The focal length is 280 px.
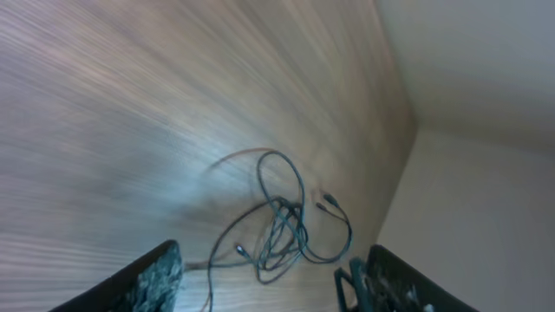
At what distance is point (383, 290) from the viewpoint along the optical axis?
81 mm

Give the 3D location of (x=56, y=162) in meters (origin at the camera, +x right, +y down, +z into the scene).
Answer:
(-0.170, 0.004, 0.214)

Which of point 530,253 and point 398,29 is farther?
point 530,253

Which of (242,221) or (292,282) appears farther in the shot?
(292,282)

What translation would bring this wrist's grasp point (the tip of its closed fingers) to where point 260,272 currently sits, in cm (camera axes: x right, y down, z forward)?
(-2.8, 15.6, 36.5)

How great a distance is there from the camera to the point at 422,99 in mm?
783

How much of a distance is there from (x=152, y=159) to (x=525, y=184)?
963mm

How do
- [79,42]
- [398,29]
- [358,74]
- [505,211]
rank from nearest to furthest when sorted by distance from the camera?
[79,42] < [358,74] < [398,29] < [505,211]

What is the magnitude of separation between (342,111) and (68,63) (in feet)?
1.384

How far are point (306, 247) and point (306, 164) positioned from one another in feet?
0.609

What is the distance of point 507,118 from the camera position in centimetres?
70.1

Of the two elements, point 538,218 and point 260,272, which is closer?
point 260,272

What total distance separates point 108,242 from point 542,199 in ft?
3.278

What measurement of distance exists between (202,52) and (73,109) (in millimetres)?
126

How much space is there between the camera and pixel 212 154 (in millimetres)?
324

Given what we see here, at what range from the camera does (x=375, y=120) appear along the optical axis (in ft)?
2.124

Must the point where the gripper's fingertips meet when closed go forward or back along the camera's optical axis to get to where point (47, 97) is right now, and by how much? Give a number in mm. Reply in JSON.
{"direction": "forward", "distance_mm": 105}

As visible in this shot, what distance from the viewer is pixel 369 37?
52.8cm

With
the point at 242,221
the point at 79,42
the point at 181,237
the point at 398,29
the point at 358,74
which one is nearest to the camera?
the point at 79,42

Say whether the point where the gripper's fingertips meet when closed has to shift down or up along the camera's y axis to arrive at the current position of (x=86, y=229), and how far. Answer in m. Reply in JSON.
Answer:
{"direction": "down", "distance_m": 0.029}

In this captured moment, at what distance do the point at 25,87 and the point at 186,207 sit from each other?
17.8 centimetres

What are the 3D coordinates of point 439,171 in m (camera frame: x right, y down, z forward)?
(0.521, 0.046, 0.904)

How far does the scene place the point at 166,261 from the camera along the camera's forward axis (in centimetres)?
8.1

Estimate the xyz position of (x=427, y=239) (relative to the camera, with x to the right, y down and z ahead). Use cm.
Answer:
(46.0, 25.4, 85.7)

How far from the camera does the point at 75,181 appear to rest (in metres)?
0.227

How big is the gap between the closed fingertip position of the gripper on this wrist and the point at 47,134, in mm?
209

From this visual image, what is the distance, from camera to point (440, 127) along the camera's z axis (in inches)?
34.92
